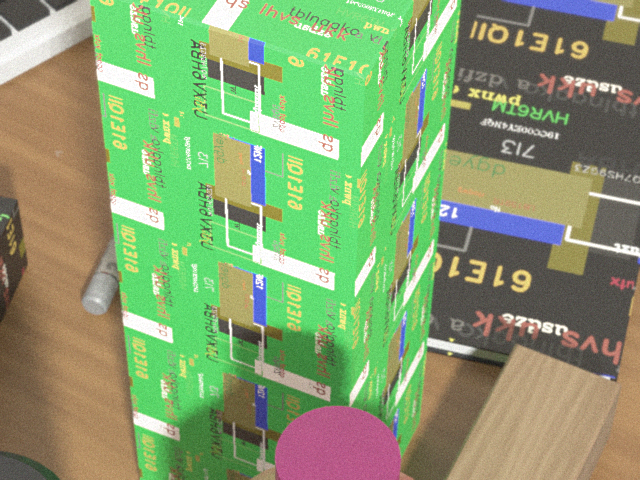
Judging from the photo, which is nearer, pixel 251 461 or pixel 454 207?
pixel 251 461

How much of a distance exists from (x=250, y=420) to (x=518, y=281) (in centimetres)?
15.6

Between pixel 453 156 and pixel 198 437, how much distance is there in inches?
7.51

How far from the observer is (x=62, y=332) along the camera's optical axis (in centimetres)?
67.0

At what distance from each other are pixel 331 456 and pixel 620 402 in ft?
0.785

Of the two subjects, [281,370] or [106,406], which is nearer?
[281,370]

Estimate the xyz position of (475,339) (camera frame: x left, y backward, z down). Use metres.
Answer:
(-0.056, -0.660, 0.036)

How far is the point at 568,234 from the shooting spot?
69.3 cm

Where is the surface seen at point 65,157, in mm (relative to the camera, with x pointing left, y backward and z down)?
(101, -727, -33)

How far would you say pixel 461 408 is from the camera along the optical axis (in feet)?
2.136

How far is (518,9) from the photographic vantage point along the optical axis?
30.49 inches

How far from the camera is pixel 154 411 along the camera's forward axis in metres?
0.580

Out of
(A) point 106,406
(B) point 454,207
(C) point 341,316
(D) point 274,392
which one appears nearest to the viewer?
(C) point 341,316

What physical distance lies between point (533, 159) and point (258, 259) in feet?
0.796

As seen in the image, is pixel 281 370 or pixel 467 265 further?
pixel 467 265

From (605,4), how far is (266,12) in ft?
1.182

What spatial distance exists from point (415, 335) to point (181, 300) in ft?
0.305

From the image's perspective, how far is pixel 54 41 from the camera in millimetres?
757

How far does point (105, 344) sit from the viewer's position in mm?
667

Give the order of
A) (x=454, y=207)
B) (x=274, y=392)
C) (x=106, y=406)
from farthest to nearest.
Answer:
(x=454, y=207)
(x=106, y=406)
(x=274, y=392)

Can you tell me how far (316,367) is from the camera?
0.525 meters

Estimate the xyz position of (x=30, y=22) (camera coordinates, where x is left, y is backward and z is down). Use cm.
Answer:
(11.9, -75.5, -8.9)

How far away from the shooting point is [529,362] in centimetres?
62.4
